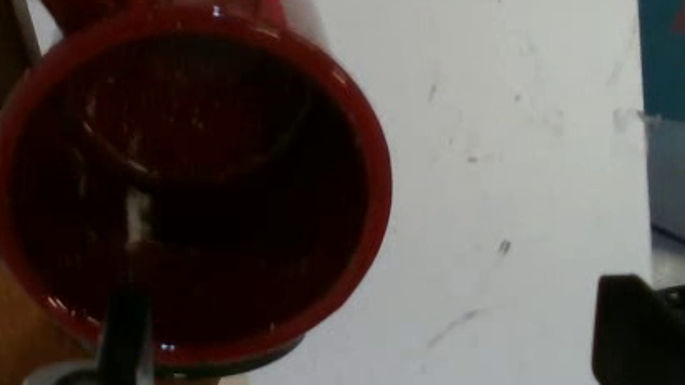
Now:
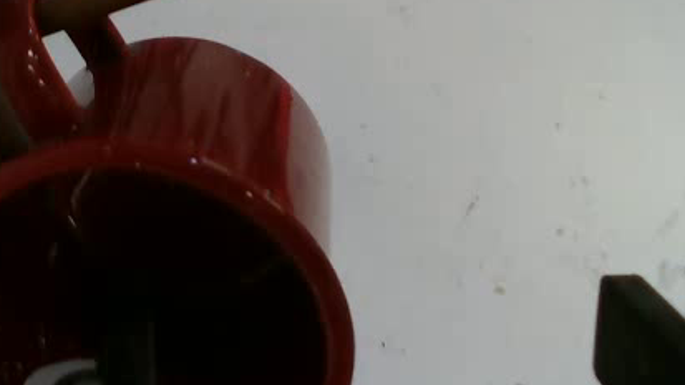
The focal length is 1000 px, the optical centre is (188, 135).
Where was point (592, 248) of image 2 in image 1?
[550, 108]
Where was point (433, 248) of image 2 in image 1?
[406, 132]
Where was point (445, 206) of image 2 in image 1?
[409, 93]
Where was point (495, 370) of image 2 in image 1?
[481, 231]
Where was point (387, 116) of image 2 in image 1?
[341, 20]
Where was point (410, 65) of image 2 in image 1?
out of view
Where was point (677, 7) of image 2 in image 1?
out of view
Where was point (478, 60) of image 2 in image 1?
out of view
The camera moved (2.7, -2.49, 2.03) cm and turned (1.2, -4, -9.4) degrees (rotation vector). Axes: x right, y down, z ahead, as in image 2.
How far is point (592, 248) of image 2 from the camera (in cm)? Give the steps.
Same point in image 1: (550, 108)
Lens distortion: small
Without the rotation = (550, 108) rotated by (-1.2, 4, 9.4) degrees = (629, 195)
Parallax in y = 195 - 248 = -53 px
Pixels from centre = 195 - 135 = 60 px
Depth = (focal length · move down - pixels from centre · move ahead) / parallax = (1000 · (-2.49) - 60 · 2.03) / (-53) = (-2490 - 121.8) / (-53) = -2611.8 / (-53) = 49.3 cm
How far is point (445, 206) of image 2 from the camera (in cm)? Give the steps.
Same point in image 1: (409, 93)
Lens distortion: small
Without the rotation = (409, 93) rotated by (-1.2, 4, 9.4) degrees = (485, 156)
Parallax in y = 156 - 206 = -50 px
Pixels from centre = 156 - 135 = 21 px
Depth = (focal length · move down - pixels from centre · move ahead) / parallax = (1000 · (-2.49) - 21 · 2.03) / (-50) = (-2490 - 42.63) / (-50) = -2532.63 / (-50) = 50.7 cm
